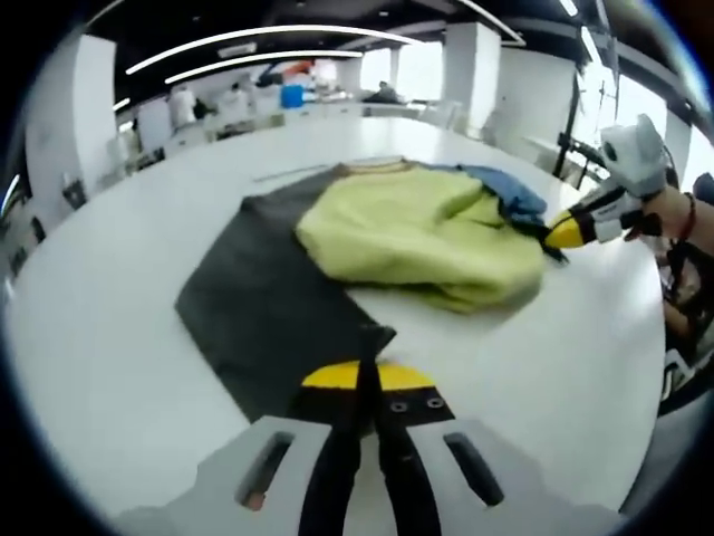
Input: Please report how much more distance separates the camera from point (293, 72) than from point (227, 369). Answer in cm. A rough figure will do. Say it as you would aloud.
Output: Four hundred six centimetres
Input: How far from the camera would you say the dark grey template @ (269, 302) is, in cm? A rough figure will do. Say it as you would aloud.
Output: Fifteen centimetres
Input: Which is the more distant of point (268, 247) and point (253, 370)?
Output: Point (268, 247)
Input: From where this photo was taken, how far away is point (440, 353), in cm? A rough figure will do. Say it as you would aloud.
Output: Thirteen centimetres
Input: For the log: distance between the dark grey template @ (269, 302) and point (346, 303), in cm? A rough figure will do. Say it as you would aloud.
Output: Five centimetres
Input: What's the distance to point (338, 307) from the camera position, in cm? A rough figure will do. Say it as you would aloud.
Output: Fifteen centimetres
